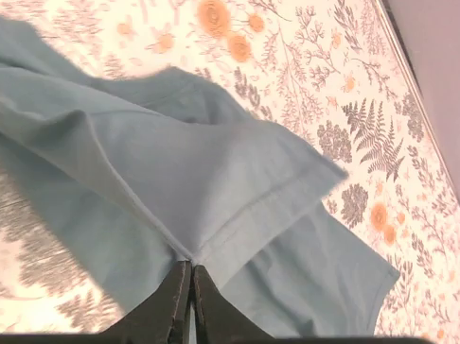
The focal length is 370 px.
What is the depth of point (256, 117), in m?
0.413
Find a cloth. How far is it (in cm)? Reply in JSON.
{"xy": [147, 154], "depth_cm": 29.7}
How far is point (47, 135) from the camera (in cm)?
26.9
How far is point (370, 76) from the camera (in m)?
0.508
